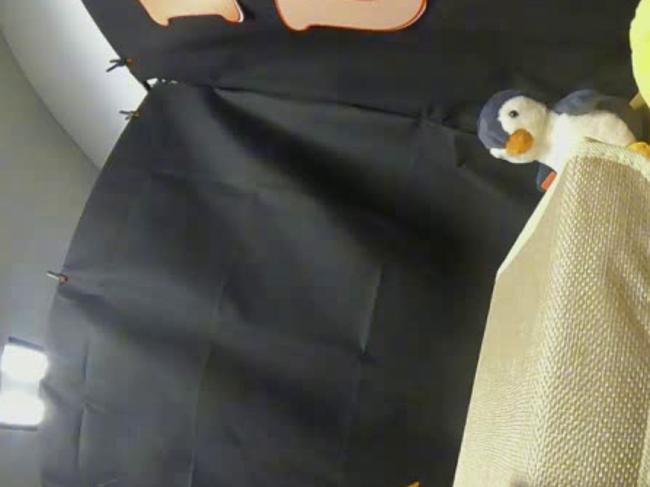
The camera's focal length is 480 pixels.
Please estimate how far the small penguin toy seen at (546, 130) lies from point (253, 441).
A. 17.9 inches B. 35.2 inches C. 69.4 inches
B
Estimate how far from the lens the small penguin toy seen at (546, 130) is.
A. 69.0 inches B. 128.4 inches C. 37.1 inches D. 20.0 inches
D
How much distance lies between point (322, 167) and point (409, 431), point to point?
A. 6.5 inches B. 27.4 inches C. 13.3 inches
B
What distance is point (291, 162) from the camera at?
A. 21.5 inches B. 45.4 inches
B
